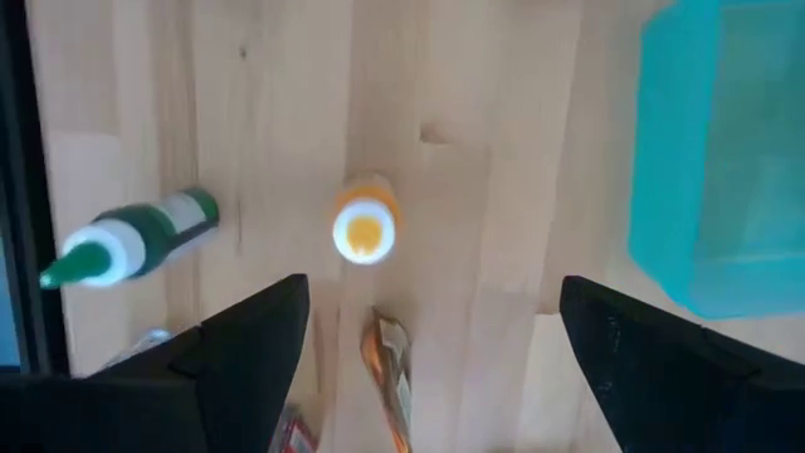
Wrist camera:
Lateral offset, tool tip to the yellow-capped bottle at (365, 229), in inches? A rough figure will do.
Left by 1 inch.
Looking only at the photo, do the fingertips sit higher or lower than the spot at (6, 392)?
In the photo, the fingertips appear higher than the spot at (6, 392).
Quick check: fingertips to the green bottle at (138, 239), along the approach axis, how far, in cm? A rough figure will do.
About 7 centimetres.
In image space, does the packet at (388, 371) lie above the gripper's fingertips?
No.
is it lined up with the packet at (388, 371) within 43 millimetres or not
No.
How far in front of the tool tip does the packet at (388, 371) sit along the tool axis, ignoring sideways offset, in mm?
About 75 millimetres.
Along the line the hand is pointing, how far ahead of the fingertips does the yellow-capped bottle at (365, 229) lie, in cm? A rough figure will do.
About 6 centimetres.
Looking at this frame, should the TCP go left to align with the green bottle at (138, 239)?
Yes.
